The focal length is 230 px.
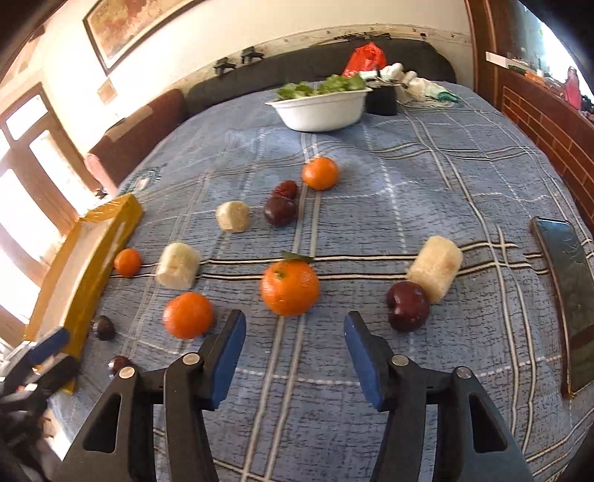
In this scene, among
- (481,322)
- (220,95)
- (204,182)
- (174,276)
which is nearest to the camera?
(481,322)

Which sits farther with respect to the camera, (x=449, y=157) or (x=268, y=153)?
(x=268, y=153)

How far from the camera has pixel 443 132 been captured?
0.730 ft

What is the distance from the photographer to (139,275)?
21.9 cm

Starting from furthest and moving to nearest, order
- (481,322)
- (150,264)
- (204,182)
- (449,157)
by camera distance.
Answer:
(204,182), (150,264), (449,157), (481,322)

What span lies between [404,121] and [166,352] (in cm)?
38.4

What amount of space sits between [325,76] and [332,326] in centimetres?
143.0

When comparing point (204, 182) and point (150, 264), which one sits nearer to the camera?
point (150, 264)

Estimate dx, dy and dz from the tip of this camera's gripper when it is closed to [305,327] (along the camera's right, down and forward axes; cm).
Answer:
(0.7, 1.0, 1.3)

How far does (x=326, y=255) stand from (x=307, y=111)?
191mm

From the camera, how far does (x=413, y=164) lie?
205 mm

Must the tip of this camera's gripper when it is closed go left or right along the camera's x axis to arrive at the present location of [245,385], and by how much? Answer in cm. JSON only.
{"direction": "left", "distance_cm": 3.2}

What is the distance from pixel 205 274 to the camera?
190mm

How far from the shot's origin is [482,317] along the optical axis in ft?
0.340

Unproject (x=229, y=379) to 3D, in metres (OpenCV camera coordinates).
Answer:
(-0.026, 0.051, 0.082)

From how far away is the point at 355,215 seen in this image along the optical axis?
18.7 cm

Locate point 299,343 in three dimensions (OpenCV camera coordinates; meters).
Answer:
(0.004, 0.055, 0.136)

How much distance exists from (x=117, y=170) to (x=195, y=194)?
1.301 metres

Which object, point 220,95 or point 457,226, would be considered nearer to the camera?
point 457,226

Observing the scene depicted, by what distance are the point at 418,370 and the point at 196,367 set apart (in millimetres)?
79

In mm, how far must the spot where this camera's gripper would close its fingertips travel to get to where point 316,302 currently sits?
27

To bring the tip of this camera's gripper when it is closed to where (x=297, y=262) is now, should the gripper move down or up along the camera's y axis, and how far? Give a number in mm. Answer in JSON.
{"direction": "up", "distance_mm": 33}

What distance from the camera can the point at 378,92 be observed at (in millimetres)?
260

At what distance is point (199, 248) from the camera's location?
8.45 inches

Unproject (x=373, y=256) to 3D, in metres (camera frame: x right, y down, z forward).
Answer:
(0.058, 0.001, 0.159)

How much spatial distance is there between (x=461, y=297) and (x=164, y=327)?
0.755 ft

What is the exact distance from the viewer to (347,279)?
15.4 cm
